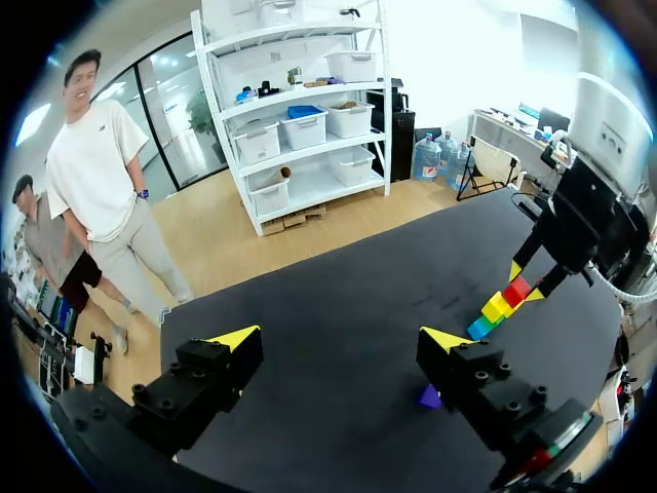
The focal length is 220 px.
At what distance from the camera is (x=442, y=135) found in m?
1.829

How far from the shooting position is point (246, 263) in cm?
144.0

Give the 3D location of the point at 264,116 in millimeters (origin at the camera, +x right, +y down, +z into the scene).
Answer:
(-569, -1031, 1356)

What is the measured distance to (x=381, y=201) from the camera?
1.765 meters

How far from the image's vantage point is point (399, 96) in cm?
145.4

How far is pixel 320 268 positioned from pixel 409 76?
2.008 metres

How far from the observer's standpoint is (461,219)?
49.4 centimetres

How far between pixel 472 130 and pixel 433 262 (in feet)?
8.534

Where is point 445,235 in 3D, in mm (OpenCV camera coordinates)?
(248, -36, 460)

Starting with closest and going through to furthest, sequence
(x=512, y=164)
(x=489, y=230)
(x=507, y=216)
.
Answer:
(x=489, y=230)
(x=507, y=216)
(x=512, y=164)

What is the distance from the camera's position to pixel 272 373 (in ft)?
0.965

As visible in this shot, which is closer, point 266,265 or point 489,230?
point 489,230

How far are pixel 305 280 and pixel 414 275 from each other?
210mm

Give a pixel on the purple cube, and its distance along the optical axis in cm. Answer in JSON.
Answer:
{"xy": [429, 394], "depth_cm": 22.8}

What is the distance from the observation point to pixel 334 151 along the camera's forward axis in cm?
160.7

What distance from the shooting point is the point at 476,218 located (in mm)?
494

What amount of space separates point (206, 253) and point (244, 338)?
1787mm

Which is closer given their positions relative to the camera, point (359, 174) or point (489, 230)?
point (489, 230)
